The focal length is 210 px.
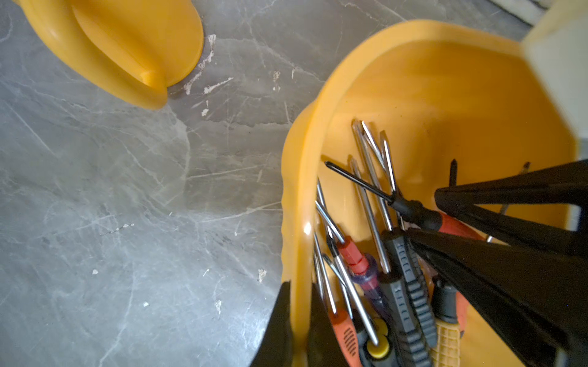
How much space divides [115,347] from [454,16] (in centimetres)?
42.2

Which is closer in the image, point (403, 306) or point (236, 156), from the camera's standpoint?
point (403, 306)

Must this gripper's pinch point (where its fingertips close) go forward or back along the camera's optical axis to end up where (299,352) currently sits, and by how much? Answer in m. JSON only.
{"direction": "back", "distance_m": 0.028}

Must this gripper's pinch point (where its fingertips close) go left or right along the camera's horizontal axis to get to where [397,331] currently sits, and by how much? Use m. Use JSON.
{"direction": "right", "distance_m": 0.069}

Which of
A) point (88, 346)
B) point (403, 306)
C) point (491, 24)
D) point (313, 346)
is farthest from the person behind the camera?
point (491, 24)

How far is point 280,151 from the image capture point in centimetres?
18.6

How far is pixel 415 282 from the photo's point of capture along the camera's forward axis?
13.7cm

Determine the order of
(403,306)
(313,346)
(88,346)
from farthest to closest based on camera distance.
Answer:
(88,346) → (403,306) → (313,346)

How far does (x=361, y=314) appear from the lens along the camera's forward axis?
5.50 inches

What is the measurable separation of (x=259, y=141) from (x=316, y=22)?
0.12 m

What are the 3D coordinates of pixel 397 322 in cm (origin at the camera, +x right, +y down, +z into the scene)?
(6.9, 9.1, 13.8)

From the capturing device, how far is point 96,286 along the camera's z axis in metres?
0.17

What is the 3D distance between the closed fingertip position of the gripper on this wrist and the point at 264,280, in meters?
0.09

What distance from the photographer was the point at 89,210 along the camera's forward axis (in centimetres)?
17.1

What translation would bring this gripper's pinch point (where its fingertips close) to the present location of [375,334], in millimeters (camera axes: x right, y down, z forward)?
(55, 49, 44)

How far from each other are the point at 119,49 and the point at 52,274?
0.17m

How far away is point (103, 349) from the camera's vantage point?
0.539 feet

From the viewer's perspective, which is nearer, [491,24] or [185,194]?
[185,194]

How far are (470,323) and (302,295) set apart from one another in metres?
0.17

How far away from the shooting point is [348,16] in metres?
0.20

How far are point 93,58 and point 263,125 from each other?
0.11m

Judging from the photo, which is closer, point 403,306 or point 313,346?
point 313,346

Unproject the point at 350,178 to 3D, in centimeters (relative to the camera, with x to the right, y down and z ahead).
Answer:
(4.1, 0.0, 15.0)

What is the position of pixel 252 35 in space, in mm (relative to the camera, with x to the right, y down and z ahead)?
(-40, -126, 194)

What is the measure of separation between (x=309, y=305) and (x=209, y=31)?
225mm

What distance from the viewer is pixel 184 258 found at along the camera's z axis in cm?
17.4

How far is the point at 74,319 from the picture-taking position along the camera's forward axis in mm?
164
